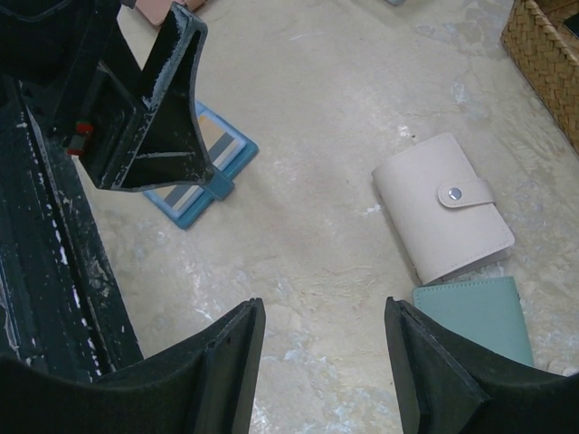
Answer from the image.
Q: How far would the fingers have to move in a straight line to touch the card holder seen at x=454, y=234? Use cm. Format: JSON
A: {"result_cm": 17.9}
